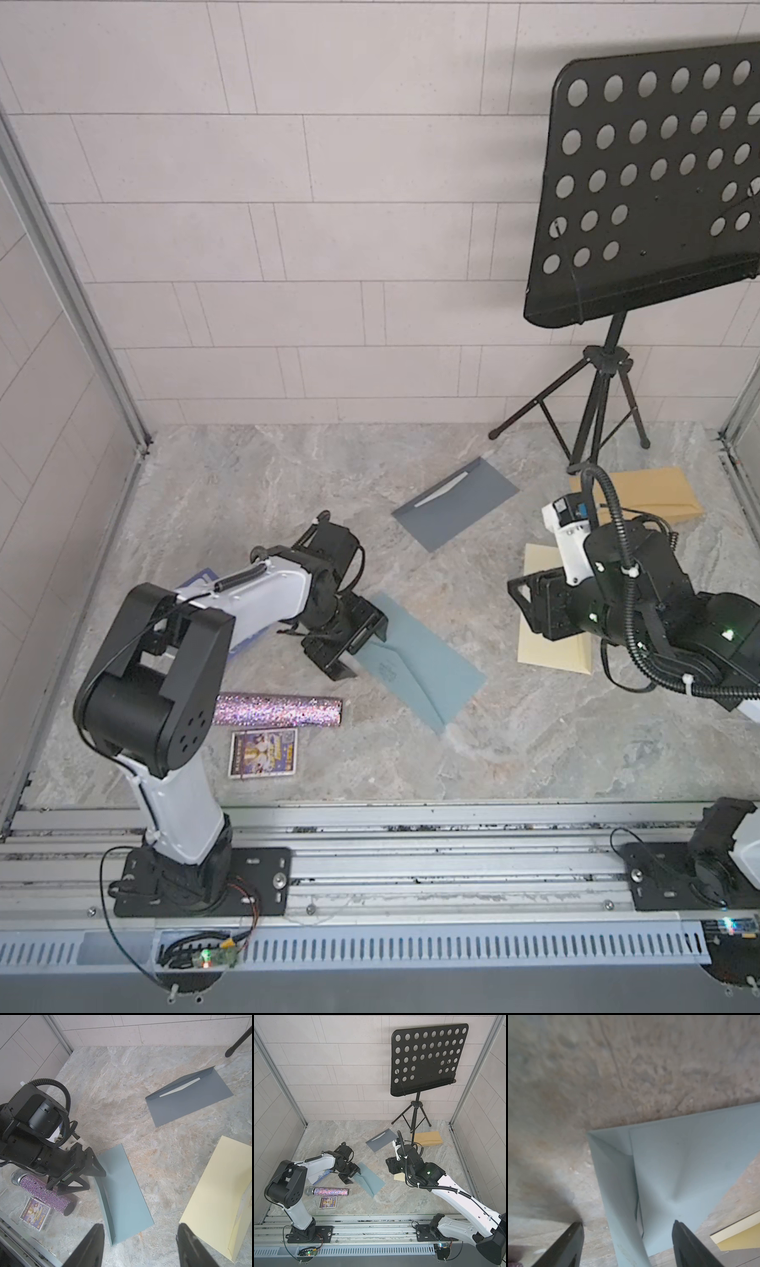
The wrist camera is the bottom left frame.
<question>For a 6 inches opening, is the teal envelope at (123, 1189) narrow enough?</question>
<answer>yes</answer>
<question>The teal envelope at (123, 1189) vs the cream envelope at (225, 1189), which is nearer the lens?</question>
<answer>the cream envelope</answer>
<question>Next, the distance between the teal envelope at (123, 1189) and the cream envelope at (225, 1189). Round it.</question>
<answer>approx. 9 inches</answer>
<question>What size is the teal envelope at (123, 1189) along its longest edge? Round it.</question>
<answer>approx. 9 inches</answer>
